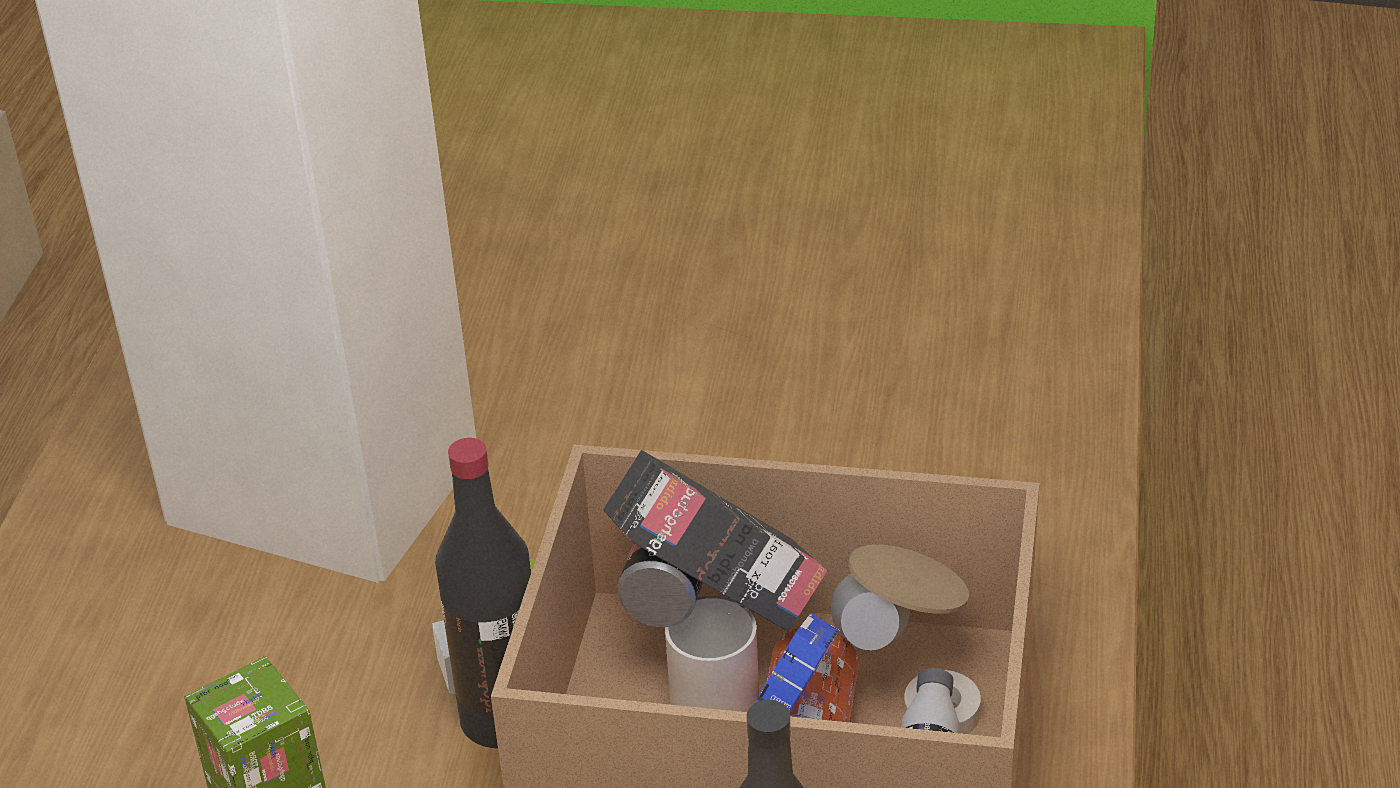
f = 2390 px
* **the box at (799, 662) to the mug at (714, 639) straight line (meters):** 0.20
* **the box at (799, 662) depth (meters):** 1.86
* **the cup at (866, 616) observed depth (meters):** 1.94
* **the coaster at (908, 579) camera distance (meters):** 1.97
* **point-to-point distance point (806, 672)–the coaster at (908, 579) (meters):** 0.16
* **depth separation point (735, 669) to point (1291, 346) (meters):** 1.45
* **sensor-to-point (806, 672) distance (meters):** 1.86
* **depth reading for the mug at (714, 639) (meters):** 2.04
